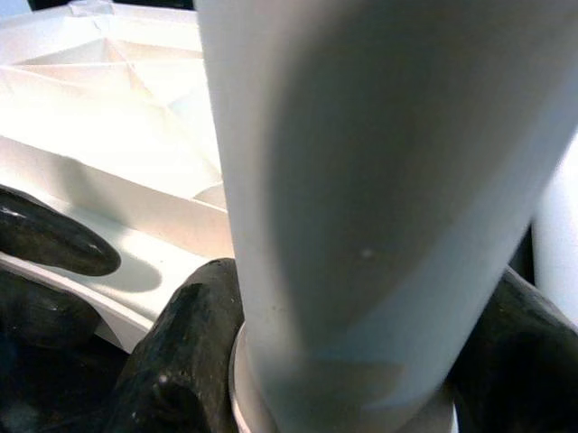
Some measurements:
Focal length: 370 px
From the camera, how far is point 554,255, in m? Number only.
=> 0.170
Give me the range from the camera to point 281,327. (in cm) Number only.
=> 5.5
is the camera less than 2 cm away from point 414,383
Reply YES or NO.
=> NO
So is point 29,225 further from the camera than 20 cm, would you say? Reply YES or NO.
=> NO
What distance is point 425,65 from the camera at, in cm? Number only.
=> 4.1
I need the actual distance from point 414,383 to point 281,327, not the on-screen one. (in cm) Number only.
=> 2.3
